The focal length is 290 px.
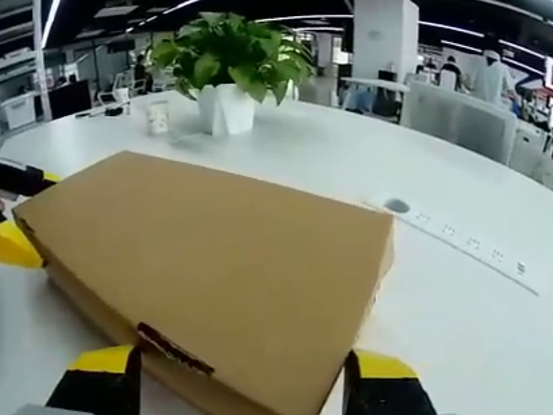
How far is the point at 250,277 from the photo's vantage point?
0.128 metres

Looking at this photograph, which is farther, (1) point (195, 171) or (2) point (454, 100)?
(2) point (454, 100)

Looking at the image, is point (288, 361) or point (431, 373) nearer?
point (288, 361)

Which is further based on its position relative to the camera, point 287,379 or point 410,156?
point 410,156

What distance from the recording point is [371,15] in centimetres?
441.7

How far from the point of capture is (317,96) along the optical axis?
18.173ft

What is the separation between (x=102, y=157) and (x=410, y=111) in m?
1.053

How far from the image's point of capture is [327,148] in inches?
24.00

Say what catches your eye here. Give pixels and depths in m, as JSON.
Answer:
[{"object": "cardboard shoe box", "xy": [214, 276], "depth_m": 0.127}, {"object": "potted plant", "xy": [234, 60], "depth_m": 0.560}]

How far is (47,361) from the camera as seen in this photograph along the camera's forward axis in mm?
148

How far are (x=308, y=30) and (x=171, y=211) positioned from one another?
275.40 inches

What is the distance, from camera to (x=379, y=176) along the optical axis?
490 mm

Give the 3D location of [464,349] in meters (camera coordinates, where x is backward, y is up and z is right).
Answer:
(-0.186, -0.119, 0.168)

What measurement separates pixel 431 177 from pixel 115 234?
54.6cm

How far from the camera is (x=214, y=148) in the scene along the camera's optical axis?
0.588 meters

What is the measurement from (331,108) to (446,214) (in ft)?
2.616

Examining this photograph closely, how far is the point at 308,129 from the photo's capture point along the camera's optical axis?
75.4 cm

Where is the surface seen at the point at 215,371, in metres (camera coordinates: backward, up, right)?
(-0.086, -0.057, -0.020)
